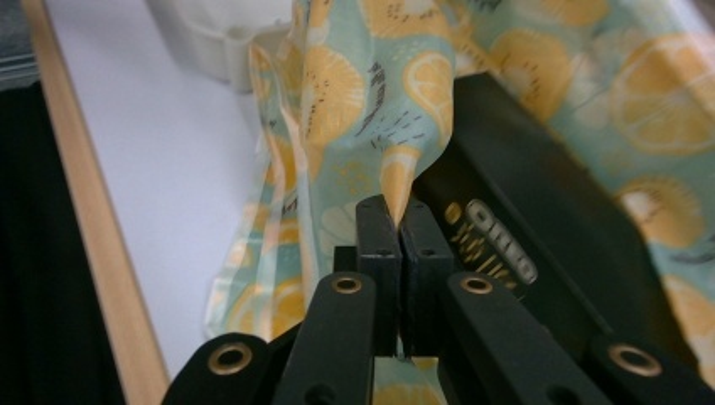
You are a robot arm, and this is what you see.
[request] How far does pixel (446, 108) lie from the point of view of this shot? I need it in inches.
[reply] 4.5 in
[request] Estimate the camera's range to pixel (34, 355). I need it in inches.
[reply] 7.4 in
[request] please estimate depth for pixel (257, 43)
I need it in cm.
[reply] 20.5 cm
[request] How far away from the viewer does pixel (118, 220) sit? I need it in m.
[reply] 0.171 m
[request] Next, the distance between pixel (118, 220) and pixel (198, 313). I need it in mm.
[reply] 62 mm
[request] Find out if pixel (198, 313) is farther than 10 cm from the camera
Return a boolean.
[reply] True
